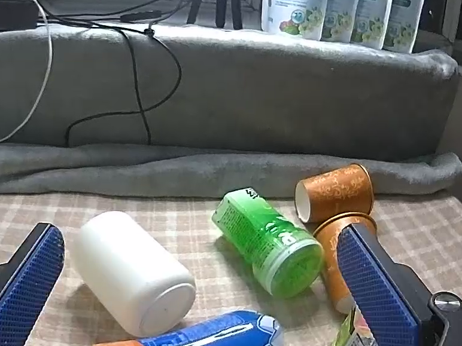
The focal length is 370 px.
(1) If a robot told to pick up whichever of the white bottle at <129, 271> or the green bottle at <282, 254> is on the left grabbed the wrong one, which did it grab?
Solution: the green bottle
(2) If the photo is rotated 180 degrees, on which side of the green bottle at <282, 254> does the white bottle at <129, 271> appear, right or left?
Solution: right
